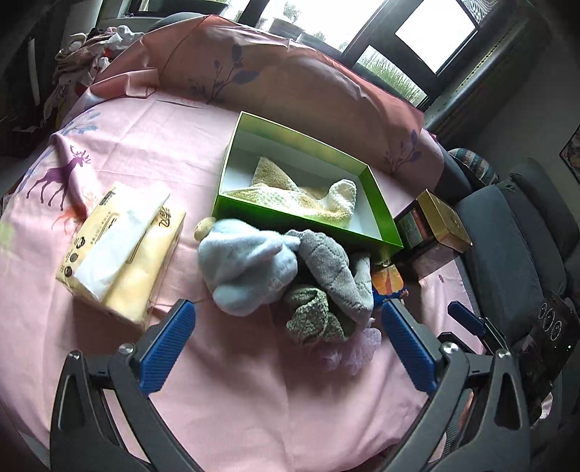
**Question:** Okay, the surface at (310, 306) versus the surface at (110, 309): which one's closer to the camera?
**Answer:** The surface at (110, 309).

**Question:** Now determine: the surface at (303, 422) or the surface at (460, 289), which is farther from the camera?
**Answer:** The surface at (460, 289).

**Question:** What depth would a depth sensor at the camera report for the surface at (279, 212)? Answer in inches.
**Answer:** 9.0 in.

**Question:** What distance is there between the surface at (310, 306) and the surface at (110, 309)? Answer in inches.
**Answer:** 6.5 in.

